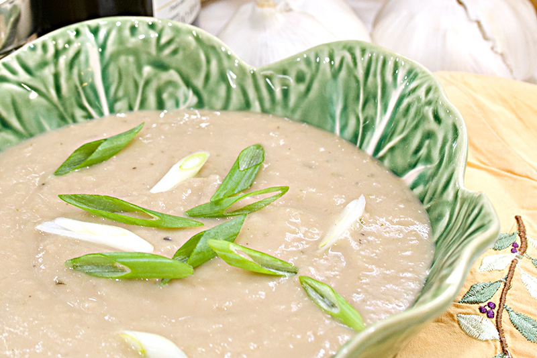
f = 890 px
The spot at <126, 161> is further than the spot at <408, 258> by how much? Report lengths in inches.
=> The gap is 1.5 in.
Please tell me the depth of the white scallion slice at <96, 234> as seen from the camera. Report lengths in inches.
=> The depth is 9.7 in.
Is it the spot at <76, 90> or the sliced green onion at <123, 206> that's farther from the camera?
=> The spot at <76, 90>.
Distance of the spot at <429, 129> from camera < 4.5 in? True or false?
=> False.
